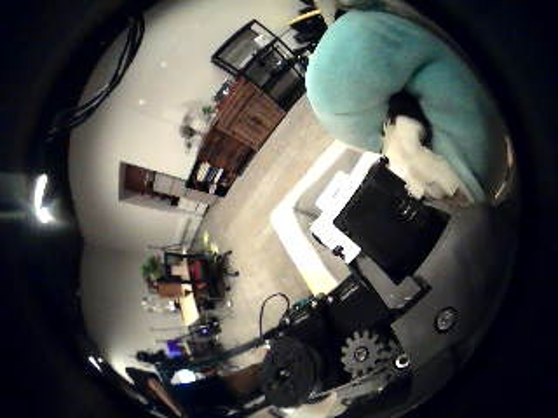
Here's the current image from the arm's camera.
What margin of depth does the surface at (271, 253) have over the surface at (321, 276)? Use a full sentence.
Taking the surface at (321, 276) as the reference, the surface at (271, 253) is farther away by 1.15m.
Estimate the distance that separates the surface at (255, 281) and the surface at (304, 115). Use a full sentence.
The direct distance between the surface at (255, 281) and the surface at (304, 115) works out to 2.35m.
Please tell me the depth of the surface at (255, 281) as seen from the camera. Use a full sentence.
The camera depth at the surface at (255, 281) is 1.57m.
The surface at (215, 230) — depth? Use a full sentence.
Looking through the camera, the surface at (215, 230) is about 2.59m away.
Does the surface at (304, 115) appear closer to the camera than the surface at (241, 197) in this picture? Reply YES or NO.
YES
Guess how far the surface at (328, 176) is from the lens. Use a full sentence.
In this image, the depth of the surface at (328, 176) is roughly 0.27m.
